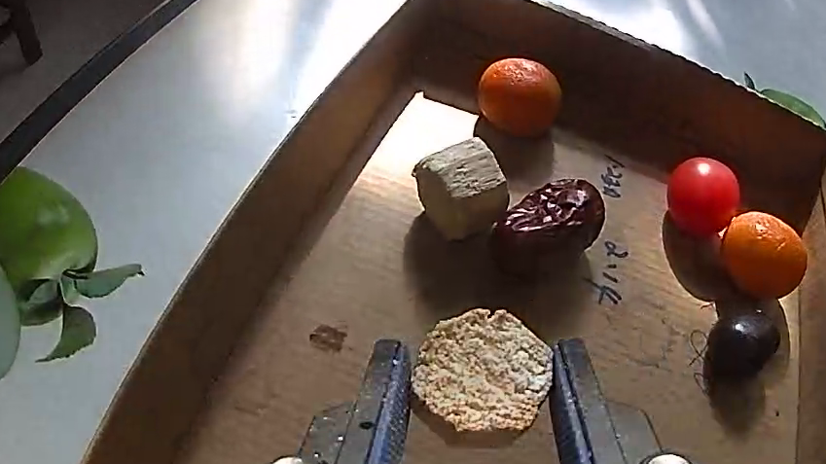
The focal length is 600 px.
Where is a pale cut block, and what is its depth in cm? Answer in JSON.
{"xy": [461, 187], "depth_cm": 18.3}
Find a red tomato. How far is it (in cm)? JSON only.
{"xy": [702, 194], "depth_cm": 21.3}
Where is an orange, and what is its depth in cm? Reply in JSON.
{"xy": [763, 255], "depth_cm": 20.0}
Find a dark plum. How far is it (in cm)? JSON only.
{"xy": [741, 344], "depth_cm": 18.1}
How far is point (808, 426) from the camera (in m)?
0.181
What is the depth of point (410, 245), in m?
0.199
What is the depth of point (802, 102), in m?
0.318
